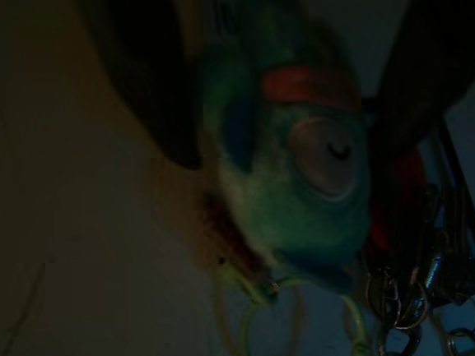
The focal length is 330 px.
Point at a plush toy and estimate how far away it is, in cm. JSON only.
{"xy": [282, 117], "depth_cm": 7.3}
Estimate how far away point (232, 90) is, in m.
0.08
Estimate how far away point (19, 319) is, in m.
0.09
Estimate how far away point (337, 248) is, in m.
0.08
